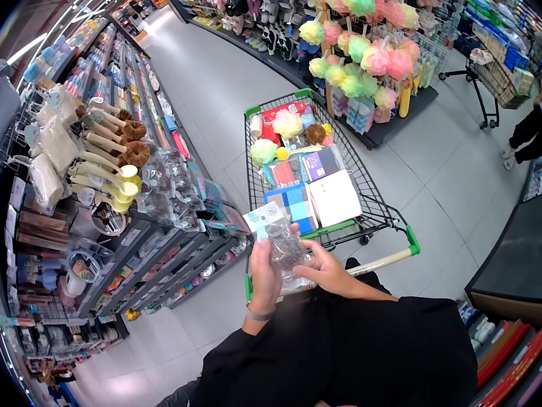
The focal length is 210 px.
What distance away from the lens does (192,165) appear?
69.28 inches

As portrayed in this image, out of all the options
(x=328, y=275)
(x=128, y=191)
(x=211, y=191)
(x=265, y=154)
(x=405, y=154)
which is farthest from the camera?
(x=405, y=154)

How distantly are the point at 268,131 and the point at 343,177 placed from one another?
437 millimetres

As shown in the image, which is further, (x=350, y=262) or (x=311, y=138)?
(x=311, y=138)

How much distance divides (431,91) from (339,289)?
8.033ft

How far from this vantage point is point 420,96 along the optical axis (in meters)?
1.512

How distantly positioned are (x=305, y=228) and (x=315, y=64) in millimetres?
934

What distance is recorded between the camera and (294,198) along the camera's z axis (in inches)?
32.47

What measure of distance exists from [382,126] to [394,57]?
0.937 metres

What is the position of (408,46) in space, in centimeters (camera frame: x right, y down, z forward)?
(61.6, -71.9, 58.5)

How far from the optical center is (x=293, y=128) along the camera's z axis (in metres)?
0.884

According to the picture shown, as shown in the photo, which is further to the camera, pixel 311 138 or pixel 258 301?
pixel 311 138

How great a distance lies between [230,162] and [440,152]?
2056 mm

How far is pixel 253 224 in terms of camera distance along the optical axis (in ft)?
1.206

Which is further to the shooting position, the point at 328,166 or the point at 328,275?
the point at 328,166

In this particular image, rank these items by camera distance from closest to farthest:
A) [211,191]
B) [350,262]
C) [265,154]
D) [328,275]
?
[328,275], [350,262], [265,154], [211,191]

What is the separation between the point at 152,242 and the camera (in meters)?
0.790

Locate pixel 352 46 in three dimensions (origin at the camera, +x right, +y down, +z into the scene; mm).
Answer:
(360, -714, 695)

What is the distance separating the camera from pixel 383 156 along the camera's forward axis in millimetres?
1560

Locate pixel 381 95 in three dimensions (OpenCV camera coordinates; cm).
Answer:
(59.5, -58.7, 90.4)

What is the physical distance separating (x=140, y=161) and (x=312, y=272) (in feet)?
1.907

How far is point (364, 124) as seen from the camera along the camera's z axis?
4.151 ft

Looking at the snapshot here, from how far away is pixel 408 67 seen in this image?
616 millimetres
